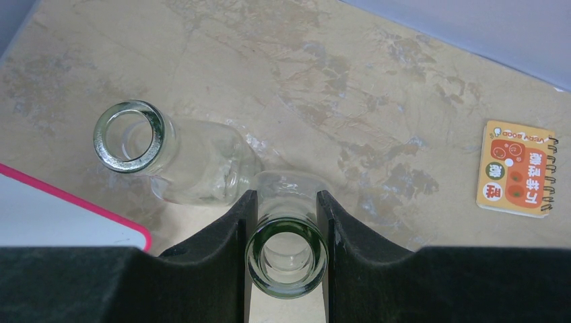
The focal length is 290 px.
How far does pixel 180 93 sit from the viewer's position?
38.7 centimetres

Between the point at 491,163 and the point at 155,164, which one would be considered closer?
the point at 155,164

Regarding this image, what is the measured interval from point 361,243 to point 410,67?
0.362 metres

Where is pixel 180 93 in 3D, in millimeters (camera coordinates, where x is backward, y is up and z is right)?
(-387, 97, -146)

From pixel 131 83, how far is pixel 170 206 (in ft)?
0.579

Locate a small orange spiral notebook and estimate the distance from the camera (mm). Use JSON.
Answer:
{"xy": [514, 169], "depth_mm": 348}

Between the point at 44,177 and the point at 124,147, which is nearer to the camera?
the point at 124,147

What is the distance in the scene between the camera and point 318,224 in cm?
12.0

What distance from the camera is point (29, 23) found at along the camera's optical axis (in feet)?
1.348

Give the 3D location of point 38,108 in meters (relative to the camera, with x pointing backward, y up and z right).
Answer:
(-0.392, 0.079, -0.342)

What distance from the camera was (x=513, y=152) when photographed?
351mm

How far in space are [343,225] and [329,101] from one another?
302mm

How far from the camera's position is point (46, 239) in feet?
0.860

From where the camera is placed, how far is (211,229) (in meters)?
0.093

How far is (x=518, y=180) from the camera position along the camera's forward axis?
1.135ft

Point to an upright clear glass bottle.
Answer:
(285, 258)

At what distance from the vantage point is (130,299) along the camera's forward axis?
3.3 cm

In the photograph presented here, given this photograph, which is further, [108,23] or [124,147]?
[108,23]

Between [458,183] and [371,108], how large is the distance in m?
0.142
